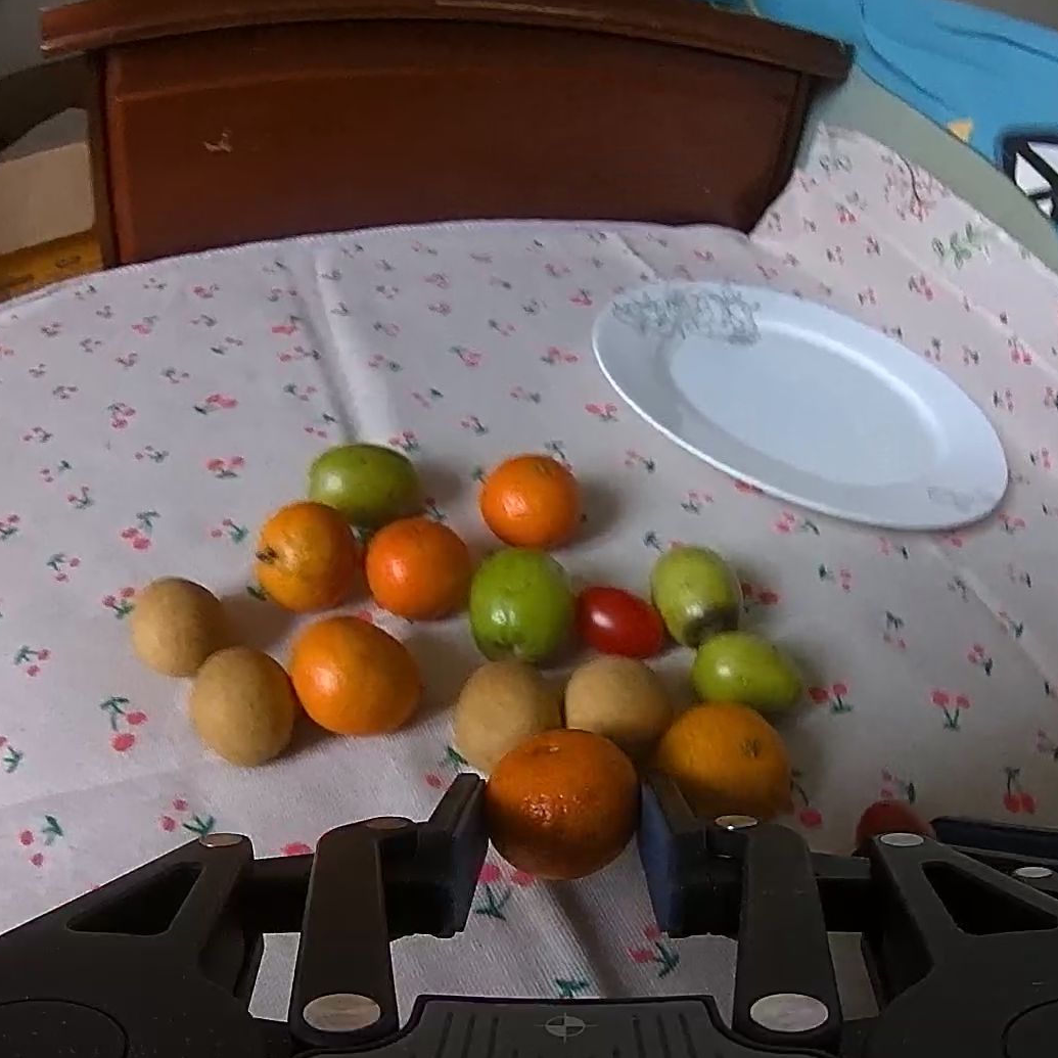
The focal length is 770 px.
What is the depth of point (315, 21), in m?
0.289
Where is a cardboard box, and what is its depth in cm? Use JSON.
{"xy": [15, 205], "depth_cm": 36.8}
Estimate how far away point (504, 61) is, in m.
0.346
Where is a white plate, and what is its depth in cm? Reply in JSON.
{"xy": [812, 410], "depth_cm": 33.1}
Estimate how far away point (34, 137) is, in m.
0.457
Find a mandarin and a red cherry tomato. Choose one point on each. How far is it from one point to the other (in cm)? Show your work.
Mandarin: at (560, 800), depth ≈ 13.4 cm
Red cherry tomato: at (618, 621), depth ≈ 21.2 cm
Difference in the image plane ≈ 3.5 cm
Depth difference = 21.2 - 13.4 = 7.8 cm
Distance = √(difference in the image plane² + depth difference²) = √(3.5² + 7.8²) = 8.5 cm
